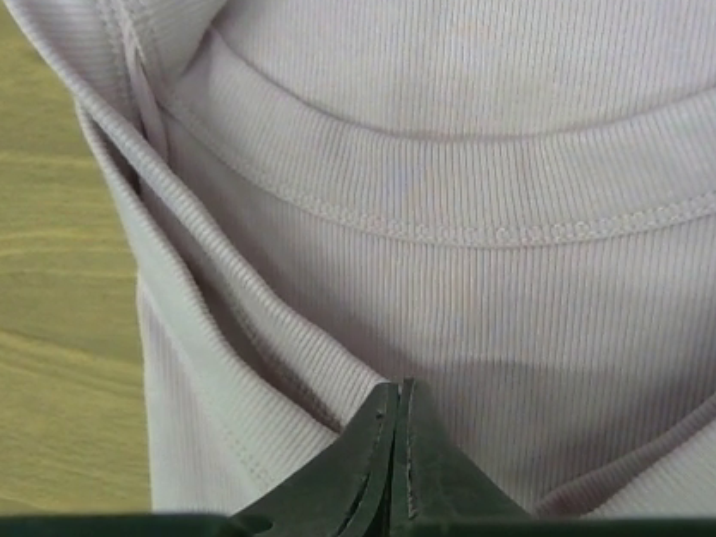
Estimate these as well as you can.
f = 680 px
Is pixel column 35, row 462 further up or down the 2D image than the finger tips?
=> Down.
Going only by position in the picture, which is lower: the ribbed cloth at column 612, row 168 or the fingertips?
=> The fingertips.
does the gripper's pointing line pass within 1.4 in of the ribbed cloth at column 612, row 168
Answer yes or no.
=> No.
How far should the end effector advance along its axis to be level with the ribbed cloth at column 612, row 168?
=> Roughly 3.9 cm.
